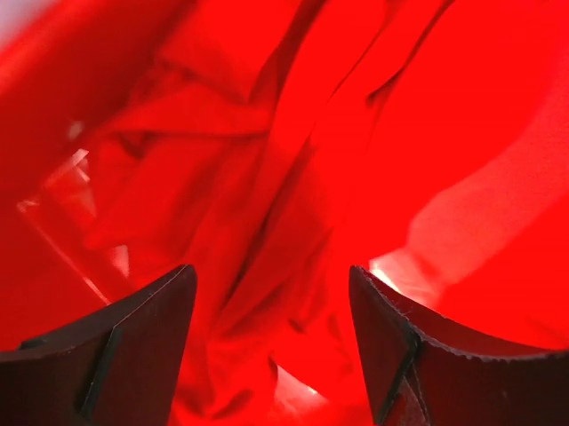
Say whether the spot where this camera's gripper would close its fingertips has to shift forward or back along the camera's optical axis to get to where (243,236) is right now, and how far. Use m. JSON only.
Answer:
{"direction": "forward", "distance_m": 0.053}

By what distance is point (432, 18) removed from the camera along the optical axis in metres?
0.20

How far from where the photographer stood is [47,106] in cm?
15.5

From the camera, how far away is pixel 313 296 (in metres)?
0.22

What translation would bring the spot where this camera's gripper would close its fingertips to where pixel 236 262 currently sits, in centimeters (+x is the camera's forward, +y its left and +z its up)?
(5.4, 2.3, -0.3)

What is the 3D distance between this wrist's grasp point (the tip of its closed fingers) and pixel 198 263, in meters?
0.07

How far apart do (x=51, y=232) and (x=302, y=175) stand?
15.4 centimetres

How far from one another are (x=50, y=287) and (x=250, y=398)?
135 mm

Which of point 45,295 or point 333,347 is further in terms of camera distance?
point 333,347

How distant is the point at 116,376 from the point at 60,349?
0.02 metres

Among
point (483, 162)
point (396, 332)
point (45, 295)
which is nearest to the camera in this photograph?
point (396, 332)

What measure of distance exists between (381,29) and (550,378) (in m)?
0.21

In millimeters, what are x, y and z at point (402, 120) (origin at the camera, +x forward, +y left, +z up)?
(209, -68, 58)

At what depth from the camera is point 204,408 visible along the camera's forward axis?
0.666ft

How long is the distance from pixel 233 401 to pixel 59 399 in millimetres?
173

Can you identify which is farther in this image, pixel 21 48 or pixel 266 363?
pixel 266 363

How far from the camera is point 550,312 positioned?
22.6 centimetres

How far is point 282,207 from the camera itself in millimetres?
209

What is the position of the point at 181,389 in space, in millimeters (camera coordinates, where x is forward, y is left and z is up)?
(205, 65, -104)

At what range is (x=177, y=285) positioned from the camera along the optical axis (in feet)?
0.40

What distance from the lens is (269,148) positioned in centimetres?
20.2

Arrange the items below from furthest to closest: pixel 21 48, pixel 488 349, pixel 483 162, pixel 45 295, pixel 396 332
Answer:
pixel 483 162
pixel 45 295
pixel 21 48
pixel 396 332
pixel 488 349

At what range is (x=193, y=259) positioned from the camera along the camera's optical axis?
20.5 cm

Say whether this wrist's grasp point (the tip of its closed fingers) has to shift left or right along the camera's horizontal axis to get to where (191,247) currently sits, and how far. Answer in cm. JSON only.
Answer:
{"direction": "left", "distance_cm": 5.0}

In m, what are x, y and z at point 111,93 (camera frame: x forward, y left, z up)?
(0.182, 0.095, 0.065)

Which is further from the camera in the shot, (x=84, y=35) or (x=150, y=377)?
(x=84, y=35)

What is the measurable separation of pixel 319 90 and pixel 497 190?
127 millimetres
